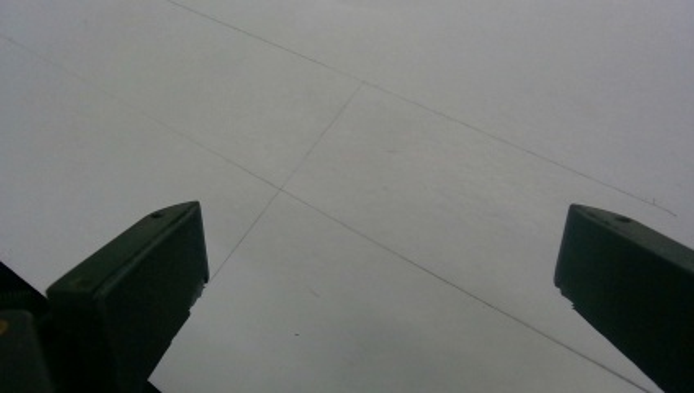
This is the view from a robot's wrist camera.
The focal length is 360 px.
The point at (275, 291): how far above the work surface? 0.00 metres
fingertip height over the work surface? 0.07 metres
